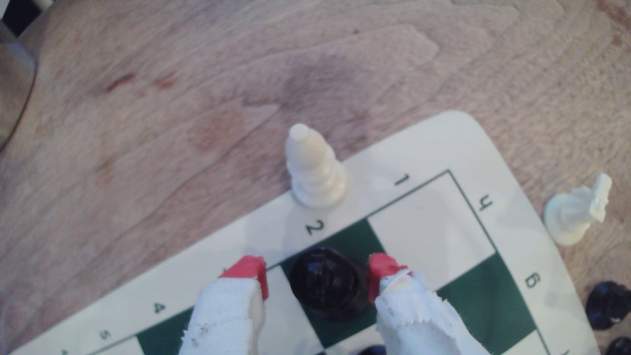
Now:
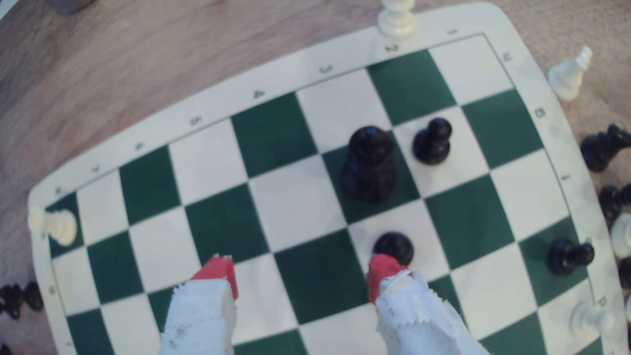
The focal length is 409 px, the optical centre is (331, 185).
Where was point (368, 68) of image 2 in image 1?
[285, 264]
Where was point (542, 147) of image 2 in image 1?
[535, 328]
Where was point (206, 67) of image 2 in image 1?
[103, 264]
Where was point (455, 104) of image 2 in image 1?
hidden
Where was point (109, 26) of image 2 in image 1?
[15, 189]
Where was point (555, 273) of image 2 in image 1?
out of view
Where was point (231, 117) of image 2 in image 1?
[138, 334]
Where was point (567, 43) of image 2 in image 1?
[570, 145]
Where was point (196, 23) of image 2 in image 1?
[86, 197]
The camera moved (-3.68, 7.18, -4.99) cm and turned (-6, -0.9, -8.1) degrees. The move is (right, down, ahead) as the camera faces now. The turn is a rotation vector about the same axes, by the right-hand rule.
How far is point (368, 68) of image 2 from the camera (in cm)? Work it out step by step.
In image 1: (285, 264)
Lens distortion: small
Corrected for the turn = (285, 264) rotated by (6, 0.9, 8.1) degrees = (285, 214)
Disparity in y = 214 - 68 = 146 px
Pixels from centre = 214 - 185 = 29 px
Depth = (focal length · move down - pixels from centre · move ahead) / disparity = (409 · 7.18 - 29 · (-4.99)) / 146 = (2936.62 - (-144.71)) / 146 = 3081.33 / 146 = 21.1 cm
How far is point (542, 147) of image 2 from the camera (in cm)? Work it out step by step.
In image 1: (535, 328)
Lens distortion: too large to triangulate
Estimated depth ≈ 18.5 cm
